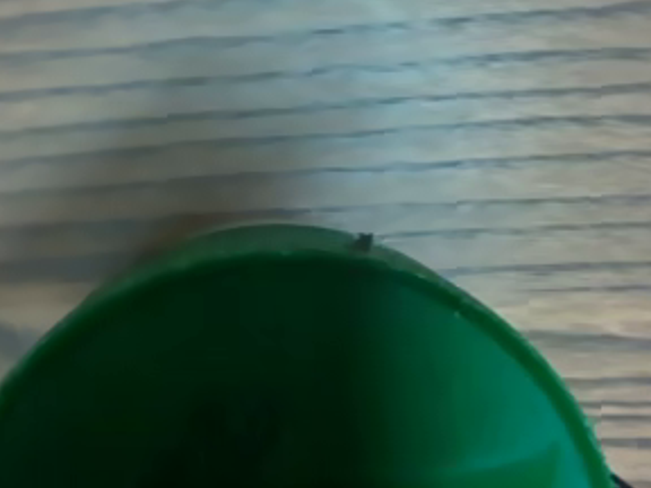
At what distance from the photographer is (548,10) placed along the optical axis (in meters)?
0.153

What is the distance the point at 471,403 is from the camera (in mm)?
67

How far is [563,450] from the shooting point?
2.69 inches

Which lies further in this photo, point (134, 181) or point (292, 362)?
point (134, 181)

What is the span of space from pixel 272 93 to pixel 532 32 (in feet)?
0.184

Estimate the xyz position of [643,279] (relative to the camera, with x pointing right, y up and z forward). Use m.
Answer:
(0.068, -0.007, 0.158)

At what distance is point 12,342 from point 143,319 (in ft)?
0.308

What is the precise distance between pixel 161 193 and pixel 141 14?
1.42 inches

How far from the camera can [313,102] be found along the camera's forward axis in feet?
0.489

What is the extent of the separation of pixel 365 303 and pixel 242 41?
0.095m

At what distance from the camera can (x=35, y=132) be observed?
0.144 m

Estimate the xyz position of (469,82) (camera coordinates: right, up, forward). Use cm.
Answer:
(3.0, 3.4, 15.2)

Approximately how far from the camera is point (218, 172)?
0.148 m

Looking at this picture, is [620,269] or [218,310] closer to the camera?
[218,310]

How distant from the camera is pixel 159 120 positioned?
146mm

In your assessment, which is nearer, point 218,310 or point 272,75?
point 218,310

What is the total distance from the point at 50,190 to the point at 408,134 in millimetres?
73

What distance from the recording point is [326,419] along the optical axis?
2.58 inches

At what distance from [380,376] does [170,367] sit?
0.061 feet

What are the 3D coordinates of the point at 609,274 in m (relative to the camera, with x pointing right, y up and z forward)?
(0.060, -0.006, 0.158)

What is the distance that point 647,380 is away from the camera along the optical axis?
160 millimetres
